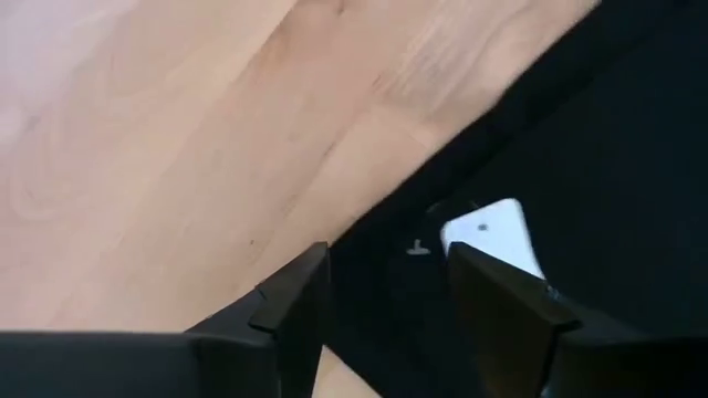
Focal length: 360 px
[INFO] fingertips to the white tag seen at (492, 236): 7 centimeters
